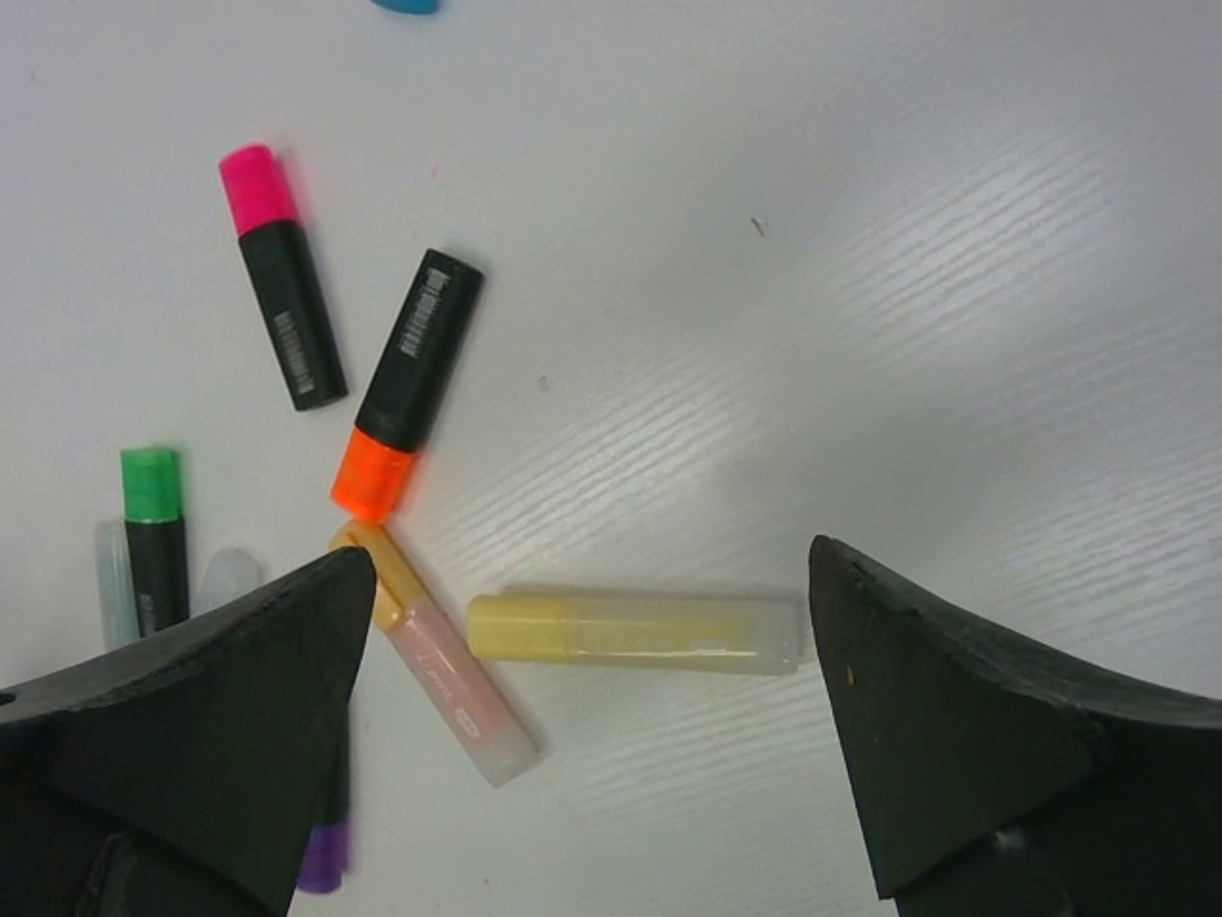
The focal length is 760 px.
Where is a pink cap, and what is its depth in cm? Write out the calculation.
Pixel: (252, 176)
Edges: (245, 147), (267, 222)
Size in the image = √((267 - 245)² + (222 - 147)²) = 78 px
True size ≈ 3.1 cm
Distance = focal length · true size / size in the image = 760 · 3.1 / 78 = 30.2 cm
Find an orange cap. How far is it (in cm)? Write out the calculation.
Pixel: (375, 472)
Edges: (341, 466), (400, 493)
Size in the image = √((400 - 341)² + (493 - 466)²) = 65 px
True size ≈ 2.5 cm
Distance = focal length · true size / size in the image = 760 · 2.5 / 65 = 29.2 cm
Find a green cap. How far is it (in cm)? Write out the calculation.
Pixel: (149, 469)
Edges: (148, 447), (154, 520)
Size in the image = √((154 - 148)² + (520 - 447)²) = 73 px
True size ≈ 3.3 cm
Distance = focal length · true size / size in the image = 760 · 3.3 / 73 = 34.4 cm
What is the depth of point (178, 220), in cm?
33.1
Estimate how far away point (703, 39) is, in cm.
23.9
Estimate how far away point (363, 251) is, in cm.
29.6
